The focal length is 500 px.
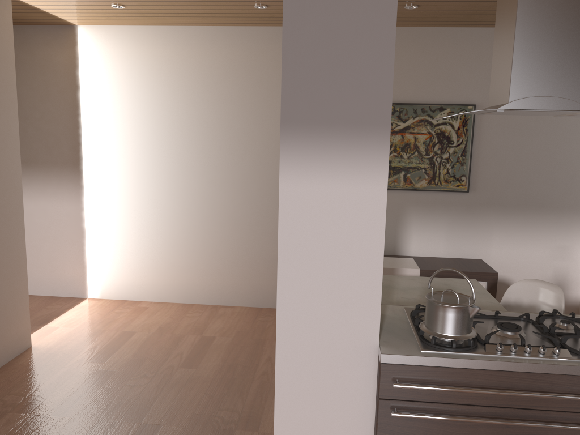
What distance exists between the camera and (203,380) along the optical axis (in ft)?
11.5

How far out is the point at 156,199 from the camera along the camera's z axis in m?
4.98

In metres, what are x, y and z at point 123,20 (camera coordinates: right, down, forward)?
(-1.50, -1.78, 4.52)

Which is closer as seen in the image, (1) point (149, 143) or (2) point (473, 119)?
(2) point (473, 119)

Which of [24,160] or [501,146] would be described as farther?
[24,160]

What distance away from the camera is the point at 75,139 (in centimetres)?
496

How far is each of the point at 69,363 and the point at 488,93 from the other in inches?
164

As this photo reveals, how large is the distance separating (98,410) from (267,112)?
289cm

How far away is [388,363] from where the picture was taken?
6.12 feet

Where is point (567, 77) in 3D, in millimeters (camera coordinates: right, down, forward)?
(992, -500, 1797)

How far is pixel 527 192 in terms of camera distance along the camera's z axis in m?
4.64

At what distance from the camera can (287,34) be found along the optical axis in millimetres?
1791

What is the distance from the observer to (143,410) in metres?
3.11

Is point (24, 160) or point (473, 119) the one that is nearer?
point (473, 119)

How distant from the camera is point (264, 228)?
492 cm

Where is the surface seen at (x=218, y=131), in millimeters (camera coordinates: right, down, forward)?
(-687, -823, 4816)

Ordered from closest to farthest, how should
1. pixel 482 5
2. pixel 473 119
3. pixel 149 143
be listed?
1. pixel 482 5
2. pixel 473 119
3. pixel 149 143

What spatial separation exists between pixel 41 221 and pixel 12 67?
1.94 meters

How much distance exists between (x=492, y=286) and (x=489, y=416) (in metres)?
2.60

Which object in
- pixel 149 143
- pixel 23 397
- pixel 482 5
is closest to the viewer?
pixel 23 397

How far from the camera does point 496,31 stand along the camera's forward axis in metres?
2.00

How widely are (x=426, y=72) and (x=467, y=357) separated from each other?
131 inches

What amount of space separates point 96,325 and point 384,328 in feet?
10.5
